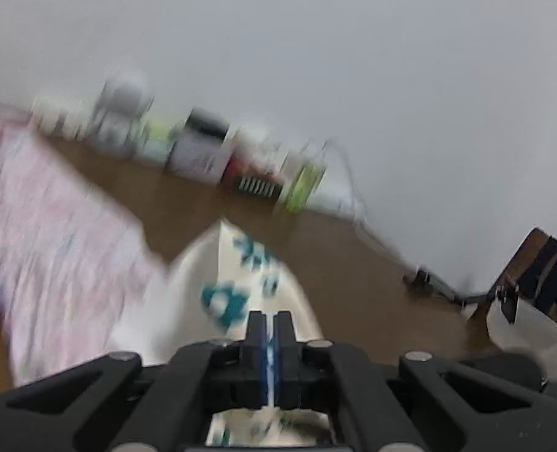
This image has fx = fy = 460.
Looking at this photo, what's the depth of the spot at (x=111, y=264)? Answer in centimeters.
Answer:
Around 34.0 centimeters.
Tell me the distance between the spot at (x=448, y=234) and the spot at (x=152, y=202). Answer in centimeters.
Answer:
Around 92.4 centimeters.
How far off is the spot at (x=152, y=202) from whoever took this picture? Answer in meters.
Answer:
Around 0.600 meters.
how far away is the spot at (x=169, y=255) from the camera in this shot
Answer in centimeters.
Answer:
Around 48.8 centimeters.
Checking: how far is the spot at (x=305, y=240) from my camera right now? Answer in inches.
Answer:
Around 29.0 inches.
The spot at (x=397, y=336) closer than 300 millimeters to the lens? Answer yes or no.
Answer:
No.
